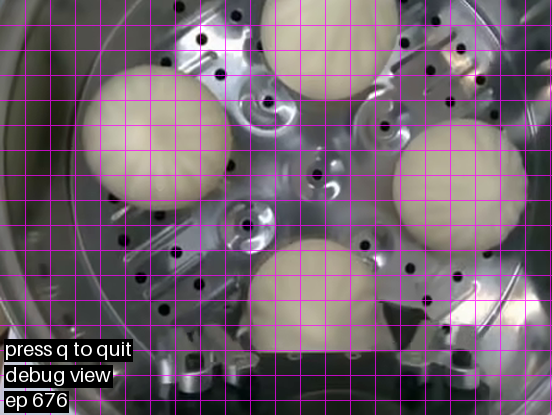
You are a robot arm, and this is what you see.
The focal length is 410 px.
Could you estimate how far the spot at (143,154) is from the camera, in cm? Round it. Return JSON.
{"estimate_cm": 19}
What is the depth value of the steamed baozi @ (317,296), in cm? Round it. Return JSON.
{"estimate_cm": 22}
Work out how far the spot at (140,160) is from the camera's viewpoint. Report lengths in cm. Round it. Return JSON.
{"estimate_cm": 19}
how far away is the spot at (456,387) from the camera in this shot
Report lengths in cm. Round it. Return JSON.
{"estimate_cm": 14}
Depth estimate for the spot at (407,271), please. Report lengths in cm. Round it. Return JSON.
{"estimate_cm": 24}
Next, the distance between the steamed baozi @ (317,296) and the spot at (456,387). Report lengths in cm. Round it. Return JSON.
{"estimate_cm": 9}
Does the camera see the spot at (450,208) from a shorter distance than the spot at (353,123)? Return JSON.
{"estimate": true}
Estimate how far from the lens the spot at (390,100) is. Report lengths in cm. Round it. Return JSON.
{"estimate_cm": 23}
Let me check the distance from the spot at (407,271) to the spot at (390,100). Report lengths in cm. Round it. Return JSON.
{"estimate_cm": 10}
